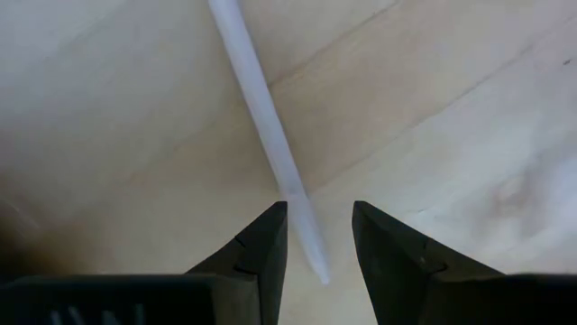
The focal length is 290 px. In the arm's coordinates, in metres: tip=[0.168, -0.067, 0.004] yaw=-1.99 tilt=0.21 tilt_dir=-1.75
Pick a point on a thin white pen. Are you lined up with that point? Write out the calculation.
Thin white pen: pixel (261, 117)
Spot straight below the gripper: (305, 196)
Offset right in the image ~ -0.018 m
Offset up in the image ~ 0.035 m
Image right, in the arm's axes = (cos(yaw), sin(yaw)) = (cos(-1.99), sin(-1.99)) = (-0.407, -0.913)
Image up, in the arm's axes = (-sin(yaw), cos(yaw)) = (0.913, -0.407)
Move = offset right * image right + offset up * image up = -0.018 * (-0.407, -0.913) + 0.035 * (0.913, -0.407) = (0.039, 0.002) m
Goal = tip + move = (0.168, -0.067) + (0.039, 0.002) = (0.207, -0.065) m
Length of the move = sqrt(0.039**2 + 0.002**2) = 0.039 m
Lined up (within 0.02 m)? 0.039 >= 0.02, so no
